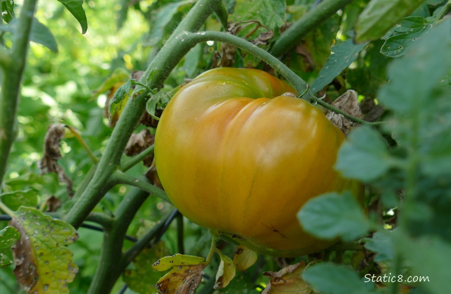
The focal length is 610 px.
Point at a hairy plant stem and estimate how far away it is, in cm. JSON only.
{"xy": [255, 53], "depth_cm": 30.9}
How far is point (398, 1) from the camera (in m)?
0.226
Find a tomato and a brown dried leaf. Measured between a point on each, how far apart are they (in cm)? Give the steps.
Tomato: at (246, 158), depth: about 26.4 cm
Brown dried leaf: at (54, 155), depth: about 38.2 cm
Offset in the image plane: about 11.7 cm
Depth offset = 38.2 - 26.4 = 11.8 cm
Straight-line distance = sqrt(offset in the image plane^2 + depth offset^2) = sqrt(11.7^2 + 11.8^2) = 16.6 cm
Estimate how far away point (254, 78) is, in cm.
32.2
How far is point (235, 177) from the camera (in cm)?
26.7
